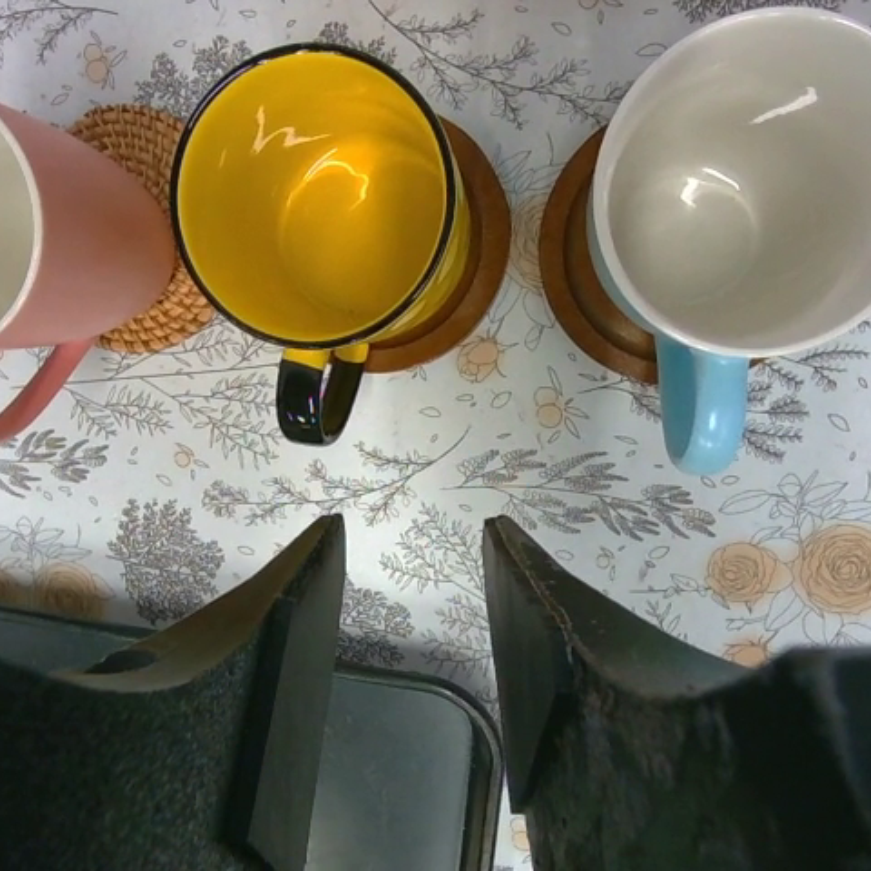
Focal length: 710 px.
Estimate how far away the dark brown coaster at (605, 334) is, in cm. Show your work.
True span ≈ 8.0 cm
Edges: (564, 170), (612, 369)
Apparent span = √((612 − 564)² + (369 − 170)²) = 205 px
Depth = focal length × true span ÷ apparent span = 710 × 8.0 ÷ 205 = 27.7 cm
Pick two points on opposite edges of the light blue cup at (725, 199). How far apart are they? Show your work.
True span ≈ 7.9 cm
Edges: (622, 101), (855, 323)
Apparent span = √((855 − 622)² + (323 − 101)²) = 322 px
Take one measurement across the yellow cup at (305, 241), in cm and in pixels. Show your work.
True span ≈ 8.5 cm
Edges: (209, 298), (452, 156)
Apparent span = √((452 − 209)² + (298 − 156)²) = 281 px
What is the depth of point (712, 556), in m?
0.298
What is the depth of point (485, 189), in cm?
28.1
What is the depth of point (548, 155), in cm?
28.4
